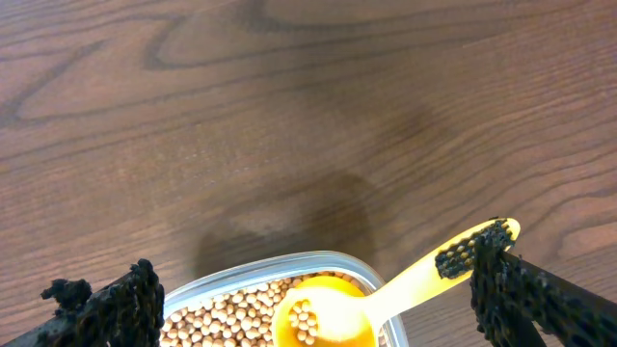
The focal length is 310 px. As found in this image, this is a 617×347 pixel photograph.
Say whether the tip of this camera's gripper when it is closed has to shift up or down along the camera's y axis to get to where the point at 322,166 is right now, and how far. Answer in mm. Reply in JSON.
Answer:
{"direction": "up", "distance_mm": 40}

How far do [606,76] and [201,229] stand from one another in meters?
0.37

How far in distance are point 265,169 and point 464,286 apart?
0.19 m

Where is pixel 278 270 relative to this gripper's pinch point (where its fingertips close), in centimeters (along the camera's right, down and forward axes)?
(-1.6, 2.3, 9.0)

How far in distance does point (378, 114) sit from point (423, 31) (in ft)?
0.28

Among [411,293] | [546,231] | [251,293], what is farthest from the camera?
[546,231]

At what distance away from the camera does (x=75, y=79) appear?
26.7 cm

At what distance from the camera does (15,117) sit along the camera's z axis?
0.871 ft

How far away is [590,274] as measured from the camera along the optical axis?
25.1cm

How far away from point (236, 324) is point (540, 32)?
1.111ft

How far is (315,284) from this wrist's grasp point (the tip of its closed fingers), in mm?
96

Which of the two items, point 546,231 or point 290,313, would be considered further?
point 546,231

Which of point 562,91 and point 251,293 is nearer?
point 251,293

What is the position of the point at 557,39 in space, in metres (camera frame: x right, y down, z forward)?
(0.218, -0.115, 0.268)

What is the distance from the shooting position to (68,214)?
0.850 ft

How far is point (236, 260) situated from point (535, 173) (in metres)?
0.26

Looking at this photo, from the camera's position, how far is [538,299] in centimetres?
6.9

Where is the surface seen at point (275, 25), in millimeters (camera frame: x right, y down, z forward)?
(-26, -127, 270)

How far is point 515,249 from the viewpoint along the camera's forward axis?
0.25m

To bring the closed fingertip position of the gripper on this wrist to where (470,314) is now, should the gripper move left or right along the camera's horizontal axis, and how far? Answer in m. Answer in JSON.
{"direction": "right", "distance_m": 0.046}

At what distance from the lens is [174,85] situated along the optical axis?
266 millimetres

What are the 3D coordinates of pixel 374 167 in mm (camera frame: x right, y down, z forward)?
(57, -4, 260)

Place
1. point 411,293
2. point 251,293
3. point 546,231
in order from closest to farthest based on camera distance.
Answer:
point 411,293 < point 251,293 < point 546,231

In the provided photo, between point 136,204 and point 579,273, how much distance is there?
36.8 cm

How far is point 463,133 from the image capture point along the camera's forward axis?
0.26 meters

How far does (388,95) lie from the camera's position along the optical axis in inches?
10.41

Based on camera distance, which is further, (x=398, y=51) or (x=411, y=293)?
(x=398, y=51)
